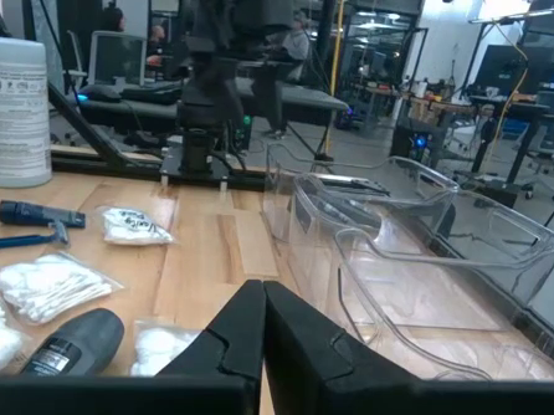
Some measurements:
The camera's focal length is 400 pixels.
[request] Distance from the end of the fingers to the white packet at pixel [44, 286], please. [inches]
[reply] 12.3 inches
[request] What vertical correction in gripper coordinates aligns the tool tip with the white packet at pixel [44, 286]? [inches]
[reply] down: 4.8 inches
